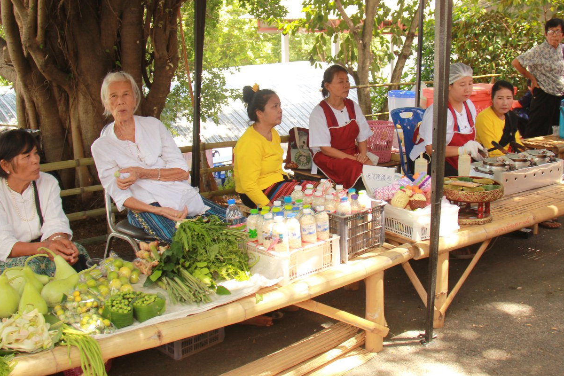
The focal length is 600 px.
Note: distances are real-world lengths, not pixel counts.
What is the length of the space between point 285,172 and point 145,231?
1.92 meters

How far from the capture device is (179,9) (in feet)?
18.6

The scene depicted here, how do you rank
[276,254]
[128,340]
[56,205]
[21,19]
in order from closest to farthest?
[128,340], [276,254], [56,205], [21,19]

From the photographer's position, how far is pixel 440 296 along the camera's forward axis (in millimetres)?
3686

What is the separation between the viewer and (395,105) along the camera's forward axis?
798 centimetres

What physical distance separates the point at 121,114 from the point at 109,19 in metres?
1.84

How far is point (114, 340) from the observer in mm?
2522

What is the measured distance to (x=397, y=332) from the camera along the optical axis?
3728mm

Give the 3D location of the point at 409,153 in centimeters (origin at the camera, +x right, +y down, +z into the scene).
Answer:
(114, -30, 524)

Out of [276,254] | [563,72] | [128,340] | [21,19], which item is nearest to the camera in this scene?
[128,340]

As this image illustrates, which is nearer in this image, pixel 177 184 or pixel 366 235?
pixel 366 235

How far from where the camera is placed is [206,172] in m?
5.93

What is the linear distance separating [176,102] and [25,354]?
7.06 metres

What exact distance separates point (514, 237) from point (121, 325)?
3.85 meters

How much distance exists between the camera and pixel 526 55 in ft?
22.6

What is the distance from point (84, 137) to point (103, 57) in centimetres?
74

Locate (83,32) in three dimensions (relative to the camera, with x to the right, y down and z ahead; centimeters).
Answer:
(-173, -136, 527)

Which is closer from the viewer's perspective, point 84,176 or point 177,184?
point 177,184

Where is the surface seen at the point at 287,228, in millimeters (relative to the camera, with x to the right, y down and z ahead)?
(31, 204, 3014)

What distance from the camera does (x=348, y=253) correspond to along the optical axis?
3334 mm

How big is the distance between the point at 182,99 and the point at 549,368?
23.7ft

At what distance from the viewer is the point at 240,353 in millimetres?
3545

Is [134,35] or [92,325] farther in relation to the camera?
[134,35]
